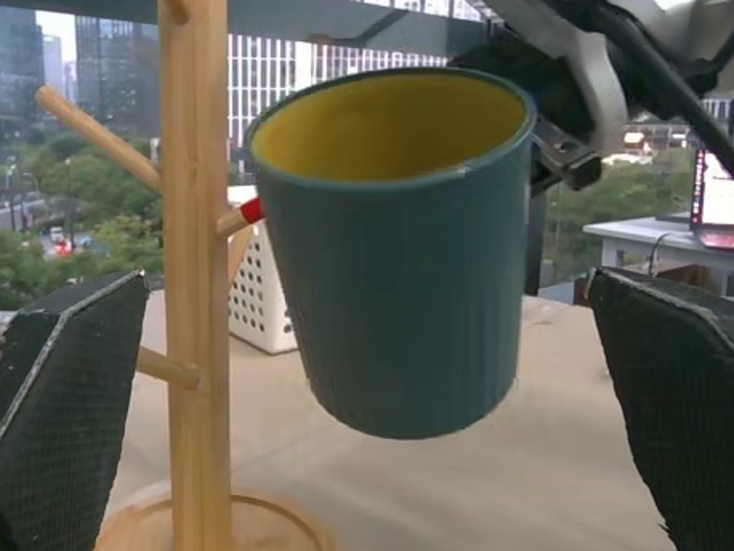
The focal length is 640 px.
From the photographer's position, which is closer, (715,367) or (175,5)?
(715,367)

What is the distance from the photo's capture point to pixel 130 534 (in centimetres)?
30.6

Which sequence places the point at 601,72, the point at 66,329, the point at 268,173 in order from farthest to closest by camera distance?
the point at 601,72
the point at 268,173
the point at 66,329

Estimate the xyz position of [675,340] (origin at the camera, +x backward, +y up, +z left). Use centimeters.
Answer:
(-8.0, -0.8, -3.7)

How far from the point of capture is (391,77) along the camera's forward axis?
21.4cm

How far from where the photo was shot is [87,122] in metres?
0.241

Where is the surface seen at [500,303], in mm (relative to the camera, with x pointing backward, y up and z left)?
(-190, -8, -39)

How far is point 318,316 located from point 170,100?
0.101m

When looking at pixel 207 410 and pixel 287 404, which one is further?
pixel 287 404

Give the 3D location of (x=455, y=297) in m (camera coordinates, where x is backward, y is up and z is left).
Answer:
(-0.177, -0.006, -0.024)

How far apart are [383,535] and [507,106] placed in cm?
23.6

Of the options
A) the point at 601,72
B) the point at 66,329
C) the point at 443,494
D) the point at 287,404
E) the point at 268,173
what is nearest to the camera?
the point at 66,329

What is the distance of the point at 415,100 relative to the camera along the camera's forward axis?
0.213 m

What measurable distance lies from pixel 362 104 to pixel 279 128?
3.2 centimetres

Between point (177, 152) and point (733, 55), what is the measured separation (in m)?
0.212

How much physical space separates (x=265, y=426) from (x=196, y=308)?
0.216 metres

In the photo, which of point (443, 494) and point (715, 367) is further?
point (443, 494)

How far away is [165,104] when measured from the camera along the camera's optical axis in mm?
226

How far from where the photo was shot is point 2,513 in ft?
0.184

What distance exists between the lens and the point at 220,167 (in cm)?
24.0

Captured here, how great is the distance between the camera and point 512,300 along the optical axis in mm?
196

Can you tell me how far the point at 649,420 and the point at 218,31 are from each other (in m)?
0.201

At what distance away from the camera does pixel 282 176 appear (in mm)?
168
